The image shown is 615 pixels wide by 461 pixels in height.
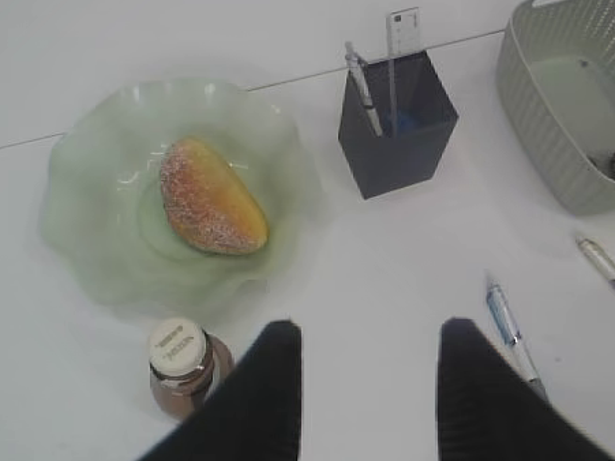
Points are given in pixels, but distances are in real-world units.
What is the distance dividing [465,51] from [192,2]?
29.8 cm

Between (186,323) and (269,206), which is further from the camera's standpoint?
(269,206)

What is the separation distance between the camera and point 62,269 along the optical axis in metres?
0.595

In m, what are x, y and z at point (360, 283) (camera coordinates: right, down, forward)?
(0.047, 0.047, 0.597)

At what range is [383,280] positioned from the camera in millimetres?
599

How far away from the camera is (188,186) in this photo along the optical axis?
1.814 ft

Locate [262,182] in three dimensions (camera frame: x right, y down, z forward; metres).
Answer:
(-0.041, -0.045, 0.618)

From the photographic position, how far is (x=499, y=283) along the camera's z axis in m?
0.601

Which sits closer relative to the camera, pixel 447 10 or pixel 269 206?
pixel 269 206

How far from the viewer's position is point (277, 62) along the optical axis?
0.692 meters

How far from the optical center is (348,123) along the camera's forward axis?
0.597 m

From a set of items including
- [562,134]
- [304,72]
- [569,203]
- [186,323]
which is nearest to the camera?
[186,323]

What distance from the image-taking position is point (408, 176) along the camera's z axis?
2.017ft

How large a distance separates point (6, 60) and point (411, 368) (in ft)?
1.604

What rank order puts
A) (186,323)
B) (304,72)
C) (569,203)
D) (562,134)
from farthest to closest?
(304,72), (569,203), (562,134), (186,323)

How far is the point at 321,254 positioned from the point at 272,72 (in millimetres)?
205

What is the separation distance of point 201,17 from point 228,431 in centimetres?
68.3

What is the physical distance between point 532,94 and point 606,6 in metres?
0.154

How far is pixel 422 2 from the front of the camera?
732 millimetres

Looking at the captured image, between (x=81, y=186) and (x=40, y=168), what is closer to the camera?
(x=81, y=186)

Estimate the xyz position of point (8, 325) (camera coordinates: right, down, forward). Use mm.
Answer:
(-241, 76, 575)

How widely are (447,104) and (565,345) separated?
0.770 feet

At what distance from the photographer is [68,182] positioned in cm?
57.6
